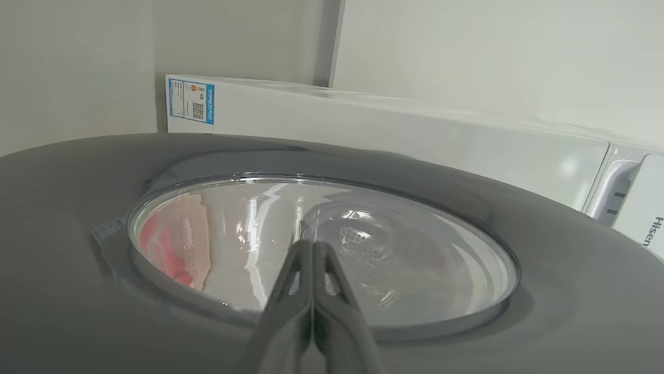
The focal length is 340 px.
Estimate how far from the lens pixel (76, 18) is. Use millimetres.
455 millimetres.
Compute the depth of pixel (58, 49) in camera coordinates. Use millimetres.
436 millimetres.
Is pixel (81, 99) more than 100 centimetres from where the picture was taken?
No.
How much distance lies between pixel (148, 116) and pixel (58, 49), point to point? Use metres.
0.161 metres.
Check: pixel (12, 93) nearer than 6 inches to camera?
No.
